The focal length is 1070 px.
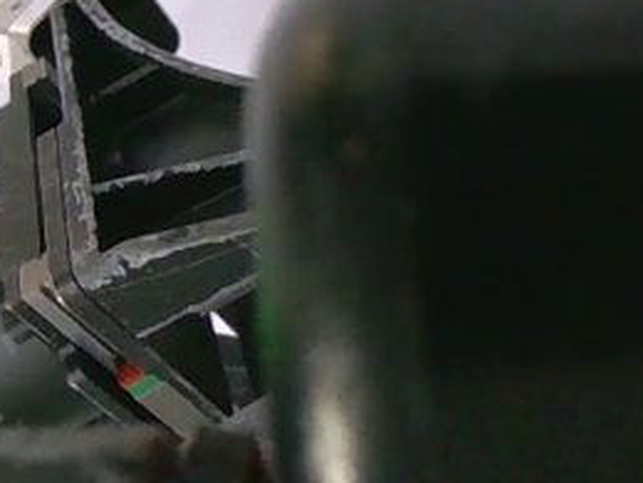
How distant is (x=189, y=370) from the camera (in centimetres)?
24.1

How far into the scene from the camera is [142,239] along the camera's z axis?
0.22 meters

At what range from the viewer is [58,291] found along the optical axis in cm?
21.5

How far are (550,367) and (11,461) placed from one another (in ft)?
0.07

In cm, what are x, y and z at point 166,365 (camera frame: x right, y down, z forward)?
(-3.0, 2.5, 23.4)

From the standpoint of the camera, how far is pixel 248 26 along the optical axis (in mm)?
722

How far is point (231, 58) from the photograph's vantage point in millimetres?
727

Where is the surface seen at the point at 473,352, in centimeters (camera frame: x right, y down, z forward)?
(0.7, 0.5, 4.6)

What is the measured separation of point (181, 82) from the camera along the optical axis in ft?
0.83

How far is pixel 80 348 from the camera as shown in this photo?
22.9cm

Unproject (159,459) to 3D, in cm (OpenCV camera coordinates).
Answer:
(-0.7, 0.9, 5.1)

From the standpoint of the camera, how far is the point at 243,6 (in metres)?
0.72

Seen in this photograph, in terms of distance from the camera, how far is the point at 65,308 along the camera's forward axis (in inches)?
8.60
